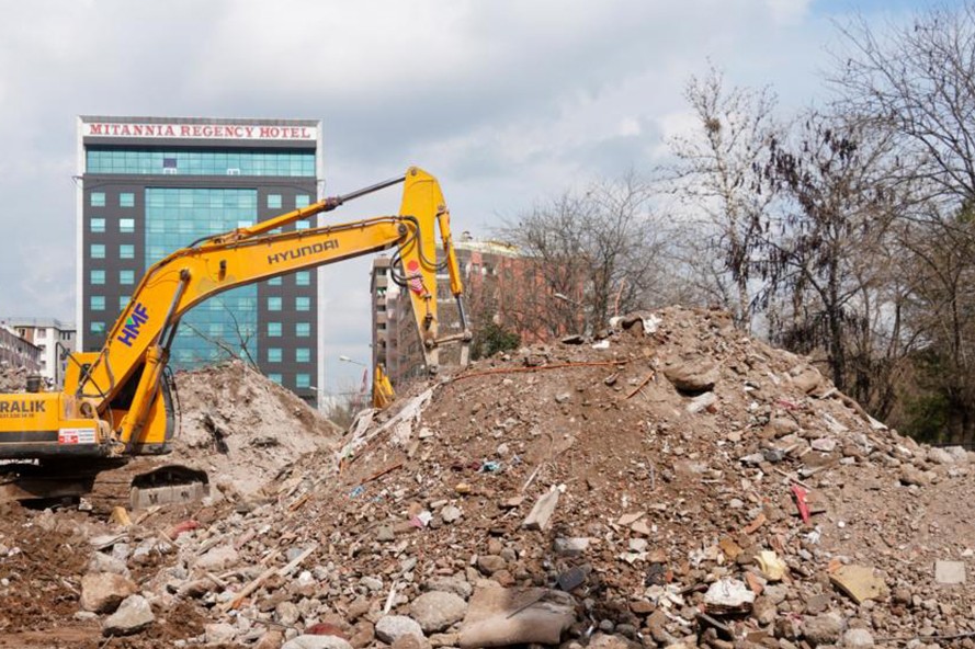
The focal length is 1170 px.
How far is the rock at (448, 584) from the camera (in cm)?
989.8
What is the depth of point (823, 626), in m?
9.133
